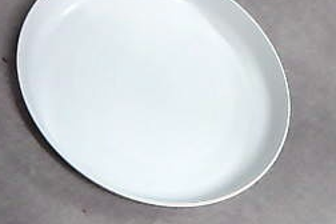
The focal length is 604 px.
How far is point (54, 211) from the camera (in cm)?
35.8
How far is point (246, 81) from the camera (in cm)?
44.4
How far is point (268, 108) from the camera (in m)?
0.438
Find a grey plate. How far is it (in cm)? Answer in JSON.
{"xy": [152, 79], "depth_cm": 41.6}
